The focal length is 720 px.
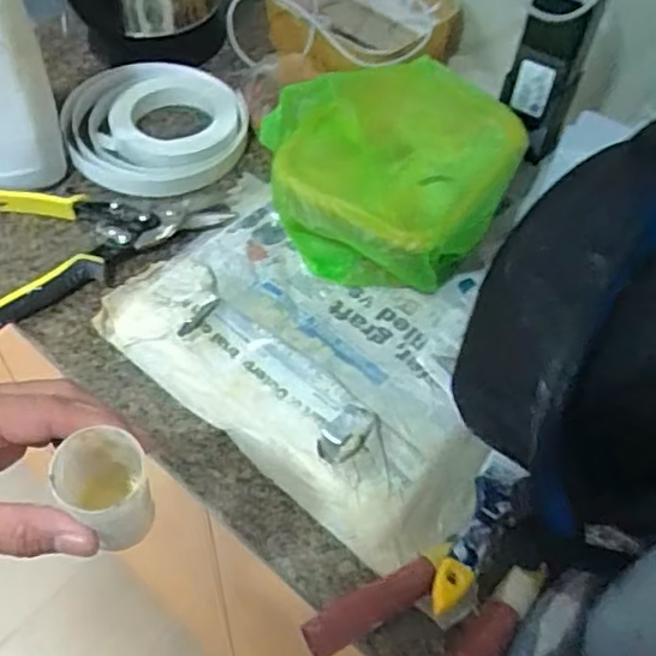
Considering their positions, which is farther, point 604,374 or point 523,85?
point 523,85

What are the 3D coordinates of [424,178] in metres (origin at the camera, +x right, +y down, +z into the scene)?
(0.080, -0.123, 0.600)

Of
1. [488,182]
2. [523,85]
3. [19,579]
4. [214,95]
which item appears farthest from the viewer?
[19,579]

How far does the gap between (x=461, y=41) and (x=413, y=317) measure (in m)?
0.403

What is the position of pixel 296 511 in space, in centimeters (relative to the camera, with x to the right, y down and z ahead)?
(-2.3, 13.3, 52.3)

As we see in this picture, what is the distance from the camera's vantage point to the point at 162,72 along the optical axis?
77.2 cm

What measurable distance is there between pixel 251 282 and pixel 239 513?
19.0cm

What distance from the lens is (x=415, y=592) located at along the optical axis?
0.465 metres

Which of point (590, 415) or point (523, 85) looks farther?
point (523, 85)

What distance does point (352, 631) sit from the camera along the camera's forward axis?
449 mm

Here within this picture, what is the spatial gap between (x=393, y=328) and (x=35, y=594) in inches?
38.14

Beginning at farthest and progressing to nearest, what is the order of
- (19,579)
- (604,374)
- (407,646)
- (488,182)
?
(19,579)
(488,182)
(407,646)
(604,374)

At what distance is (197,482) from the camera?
0.534 metres

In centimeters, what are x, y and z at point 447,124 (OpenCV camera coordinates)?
(10.3, -17.5, 62.9)

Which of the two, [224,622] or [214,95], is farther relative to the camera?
[224,622]

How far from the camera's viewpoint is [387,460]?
1.692 feet

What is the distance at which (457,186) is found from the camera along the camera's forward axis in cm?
59.4

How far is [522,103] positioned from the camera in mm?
672

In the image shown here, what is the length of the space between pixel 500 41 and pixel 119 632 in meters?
1.096

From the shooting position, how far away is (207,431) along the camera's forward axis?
0.554m

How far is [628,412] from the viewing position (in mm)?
401

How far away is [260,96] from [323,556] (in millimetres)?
467

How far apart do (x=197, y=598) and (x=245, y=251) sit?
0.844 metres
